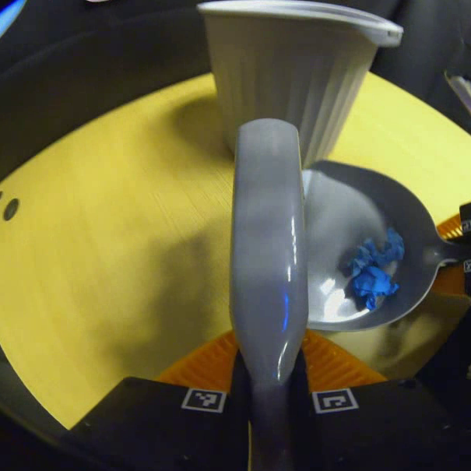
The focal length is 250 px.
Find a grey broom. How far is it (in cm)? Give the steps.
Location: (267, 243)
Endpoints: (230, 305), (307, 305)
Span in the image = 307 - 230 = 77 px
True span ≈ 3.4 cm
Depth = focal length * true span / span in the image = 250 * 3.4 / 77 = 11.0 cm
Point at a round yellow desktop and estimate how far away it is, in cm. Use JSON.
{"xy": [101, 243], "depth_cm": 27.5}
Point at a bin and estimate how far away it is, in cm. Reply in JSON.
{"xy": [288, 72], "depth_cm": 18.3}
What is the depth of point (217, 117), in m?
0.414
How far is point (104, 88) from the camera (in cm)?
34.2
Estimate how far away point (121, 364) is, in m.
0.198
